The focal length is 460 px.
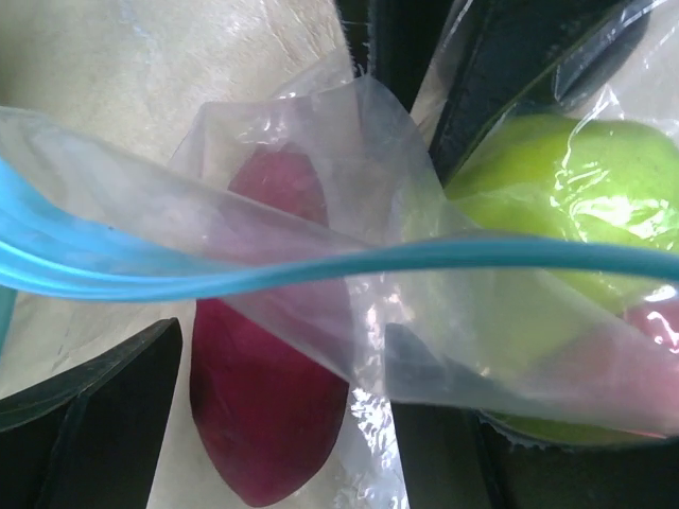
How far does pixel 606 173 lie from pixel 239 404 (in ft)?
0.414

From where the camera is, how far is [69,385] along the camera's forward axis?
8.6 cm

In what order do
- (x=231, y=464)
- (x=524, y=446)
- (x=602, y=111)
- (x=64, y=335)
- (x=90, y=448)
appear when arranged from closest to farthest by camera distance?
(x=524, y=446) → (x=90, y=448) → (x=231, y=464) → (x=64, y=335) → (x=602, y=111)

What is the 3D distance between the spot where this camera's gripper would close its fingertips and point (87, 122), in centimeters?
10.7

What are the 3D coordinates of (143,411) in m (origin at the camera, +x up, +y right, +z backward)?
(-0.039, -0.048, -0.109)

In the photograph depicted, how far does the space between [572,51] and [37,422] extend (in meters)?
0.106

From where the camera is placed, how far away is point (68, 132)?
0.157 meters

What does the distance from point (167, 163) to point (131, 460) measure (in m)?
0.106

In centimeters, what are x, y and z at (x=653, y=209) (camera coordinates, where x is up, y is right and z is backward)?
(1.3, 9.2, -14.2)

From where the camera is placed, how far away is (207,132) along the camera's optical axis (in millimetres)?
170

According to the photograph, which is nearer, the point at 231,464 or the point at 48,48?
the point at 231,464

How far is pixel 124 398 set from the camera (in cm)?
9.8

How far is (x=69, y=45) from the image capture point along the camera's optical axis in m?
0.165

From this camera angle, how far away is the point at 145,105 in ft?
0.551

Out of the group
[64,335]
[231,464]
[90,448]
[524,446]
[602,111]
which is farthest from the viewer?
[602,111]

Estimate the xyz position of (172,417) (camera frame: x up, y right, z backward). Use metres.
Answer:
(-0.059, -0.060, -0.160)

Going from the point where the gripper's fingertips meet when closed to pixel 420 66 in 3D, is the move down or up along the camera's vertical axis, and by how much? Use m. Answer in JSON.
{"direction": "up", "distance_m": 0.071}

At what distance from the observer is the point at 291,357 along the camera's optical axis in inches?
5.07

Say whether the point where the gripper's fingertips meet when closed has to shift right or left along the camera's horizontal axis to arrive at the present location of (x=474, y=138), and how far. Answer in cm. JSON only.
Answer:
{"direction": "right", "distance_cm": 4.9}

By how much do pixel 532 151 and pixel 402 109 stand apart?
51 mm

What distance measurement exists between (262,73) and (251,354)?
0.111 metres

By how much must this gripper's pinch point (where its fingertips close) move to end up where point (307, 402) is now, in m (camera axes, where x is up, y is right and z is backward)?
(-0.017, 0.010, 0.019)

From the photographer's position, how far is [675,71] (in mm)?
209

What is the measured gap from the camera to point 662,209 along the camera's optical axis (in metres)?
0.143

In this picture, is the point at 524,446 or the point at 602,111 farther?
the point at 602,111

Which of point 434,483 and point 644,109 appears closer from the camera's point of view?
point 434,483

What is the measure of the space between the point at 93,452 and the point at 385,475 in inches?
4.64
